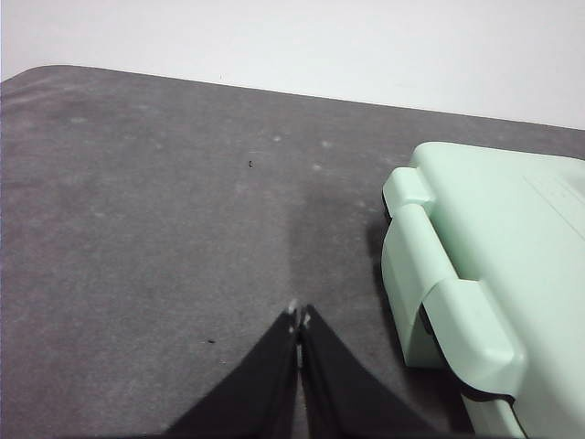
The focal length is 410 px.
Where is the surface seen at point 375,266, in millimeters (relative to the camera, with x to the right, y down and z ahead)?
(61, 37, 333)

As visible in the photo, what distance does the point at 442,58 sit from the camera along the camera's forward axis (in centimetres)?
65.7

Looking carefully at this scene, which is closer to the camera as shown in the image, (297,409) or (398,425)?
(398,425)

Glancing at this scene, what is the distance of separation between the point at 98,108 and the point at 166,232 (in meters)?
0.280

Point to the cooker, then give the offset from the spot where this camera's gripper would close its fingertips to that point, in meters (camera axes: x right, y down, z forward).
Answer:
(484, 265), offset (0.095, -0.006, 0.092)

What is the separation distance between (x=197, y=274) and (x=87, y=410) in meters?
0.111

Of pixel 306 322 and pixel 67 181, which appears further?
pixel 67 181

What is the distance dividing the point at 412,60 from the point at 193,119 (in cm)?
36.0

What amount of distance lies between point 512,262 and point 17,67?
741 millimetres

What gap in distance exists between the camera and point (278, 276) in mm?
307

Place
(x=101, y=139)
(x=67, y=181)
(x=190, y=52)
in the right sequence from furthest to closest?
(x=190, y=52) → (x=101, y=139) → (x=67, y=181)

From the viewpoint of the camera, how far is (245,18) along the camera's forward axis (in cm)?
61.6

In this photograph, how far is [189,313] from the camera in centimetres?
26.6

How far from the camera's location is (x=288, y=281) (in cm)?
30.4

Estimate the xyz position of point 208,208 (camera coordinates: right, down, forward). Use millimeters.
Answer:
(-81, -11, 369)

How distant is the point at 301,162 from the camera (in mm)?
473

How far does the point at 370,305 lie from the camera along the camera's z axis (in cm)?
29.4

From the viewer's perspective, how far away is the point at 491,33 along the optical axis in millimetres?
637
